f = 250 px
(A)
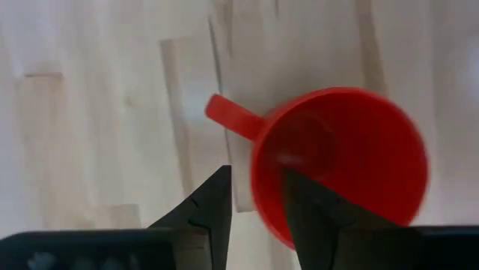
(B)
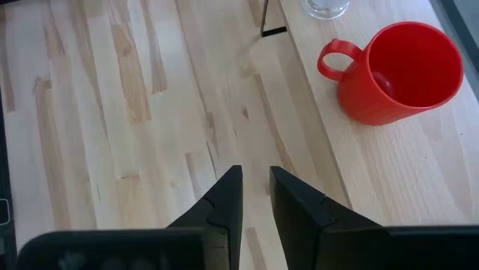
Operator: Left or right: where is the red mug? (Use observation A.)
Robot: right
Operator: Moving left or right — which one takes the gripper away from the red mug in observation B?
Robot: left
